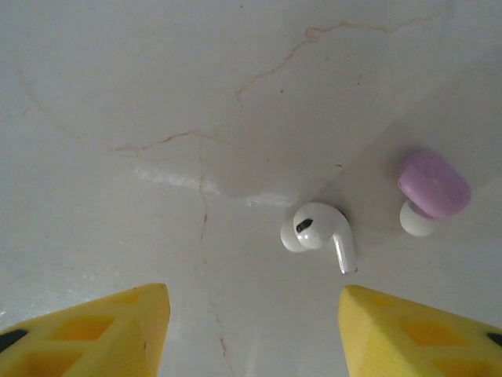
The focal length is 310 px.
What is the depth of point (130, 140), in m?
0.12
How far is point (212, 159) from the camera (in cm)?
11.2
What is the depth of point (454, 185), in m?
0.09
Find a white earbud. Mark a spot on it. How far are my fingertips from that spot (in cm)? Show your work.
Where the fingertips would meet: pixel (253, 298), depth ~ 9.4 cm
White earbud: pixel (318, 224), depth ~ 11.3 cm
Forward = object depth - fingertip depth = 11.3 - 9.4 = 1.9 cm
Right of the fingertips ~ 2.4 cm
Down from the fingertips ~ -2.1 cm
Straight-line distance = sqrt(forward**2 + right**2 + down**2) = sqrt(1.9**2 + 2.4**2 + (-2.1)**2) = 3.7 cm
